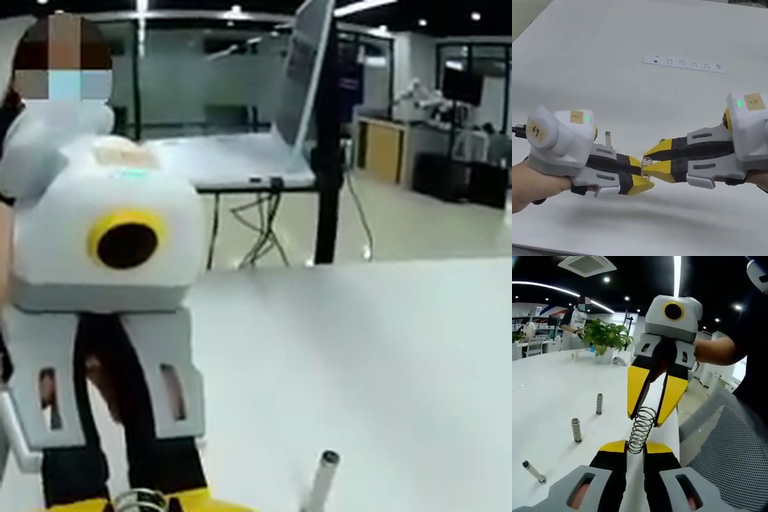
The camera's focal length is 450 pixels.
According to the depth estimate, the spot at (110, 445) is 1ft from the camera.
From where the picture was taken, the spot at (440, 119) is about 17ft away.
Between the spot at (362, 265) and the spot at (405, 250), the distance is 9ft.
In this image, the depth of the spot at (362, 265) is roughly 2ft.
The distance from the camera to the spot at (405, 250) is 11ft.
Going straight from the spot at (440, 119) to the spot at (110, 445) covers 19ft.
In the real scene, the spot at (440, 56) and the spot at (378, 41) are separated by 3ft, point to point.
